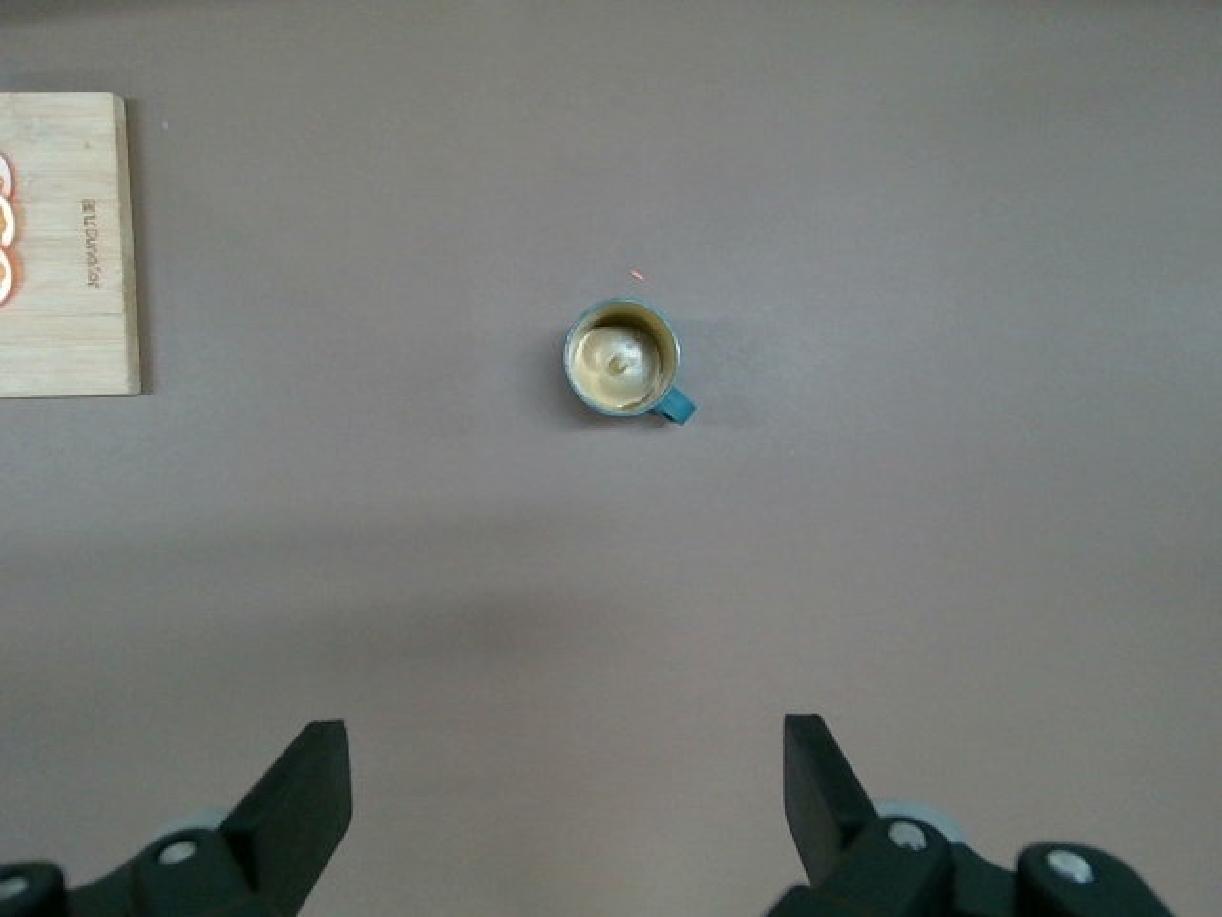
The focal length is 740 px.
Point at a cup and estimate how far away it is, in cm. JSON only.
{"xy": [621, 348], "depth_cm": 60.7}
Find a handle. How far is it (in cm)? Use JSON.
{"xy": [676, 405], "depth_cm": 57.6}
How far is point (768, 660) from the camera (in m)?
0.632
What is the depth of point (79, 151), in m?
0.588
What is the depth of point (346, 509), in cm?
62.0
